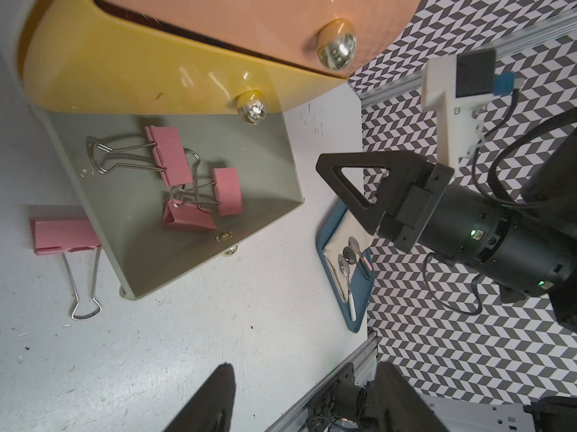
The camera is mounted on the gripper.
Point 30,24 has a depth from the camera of 9.1 cm.
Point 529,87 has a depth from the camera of 60.1 cm.
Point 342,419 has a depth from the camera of 46.3 cm.
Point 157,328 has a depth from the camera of 25.1 cm.
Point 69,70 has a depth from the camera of 10.3 cm.
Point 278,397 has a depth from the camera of 38.9 cm.
